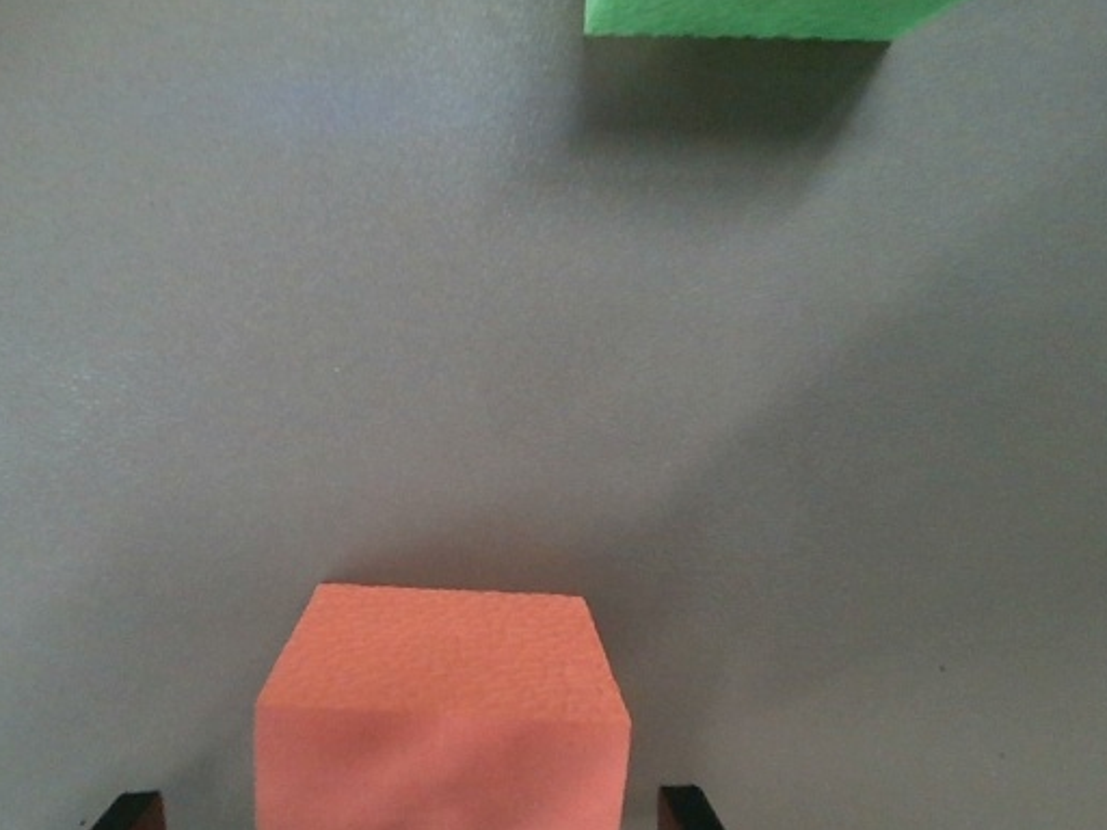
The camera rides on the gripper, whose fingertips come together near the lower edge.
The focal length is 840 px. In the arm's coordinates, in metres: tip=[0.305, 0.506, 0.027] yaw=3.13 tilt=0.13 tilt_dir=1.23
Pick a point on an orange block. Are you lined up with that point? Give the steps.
Orange block: at (433, 805)
Spot straight below the gripper: (415, 800)
Error right in the picture ≈ 0.007 m
Error up in the picture ≈ 0.024 m
Picture right, in the arm's axes = (cos(yaw), sin(yaw)) = (cos(3.13), sin(3.13)) = (-1.000, 0.012)
Picture up, in the arm's axes = (-sin(yaw), cos(yaw)) = (-0.012, -1.000)
Move = error right * picture right + error up * picture up = 0.007 * (-1.000, 0.012) + 0.024 * (-0.012, -1.000) = (-0.007, -0.024) m
Target = tip + move = (0.305, 0.506) + (-0.007, -0.024) = (0.298, 0.482) m
Length of the move = sqrt((-0.007)^2 + (-0.024)^2) = 0.025 m
Lined up (within 0.02 m)? 0.025 >= 0.02, so no
